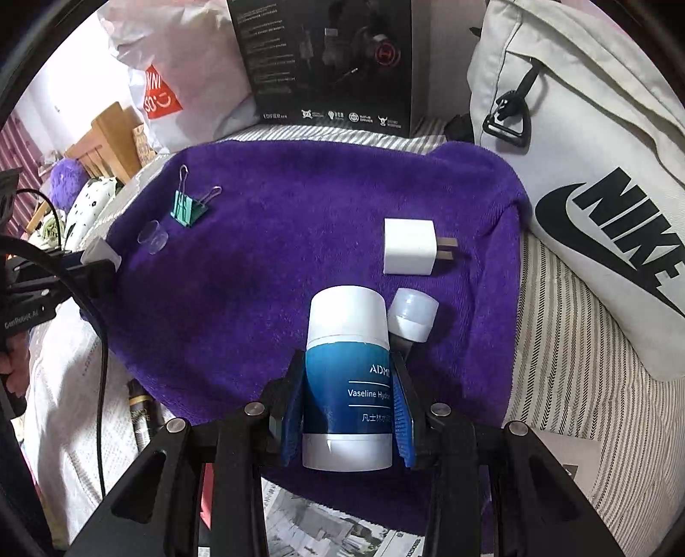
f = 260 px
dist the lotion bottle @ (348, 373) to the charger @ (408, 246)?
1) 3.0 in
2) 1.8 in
1) 3.0 in
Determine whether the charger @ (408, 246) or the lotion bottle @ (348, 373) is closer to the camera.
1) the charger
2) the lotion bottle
2) the lotion bottle
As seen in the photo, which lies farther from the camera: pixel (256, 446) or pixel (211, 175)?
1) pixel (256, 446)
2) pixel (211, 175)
2) pixel (211, 175)
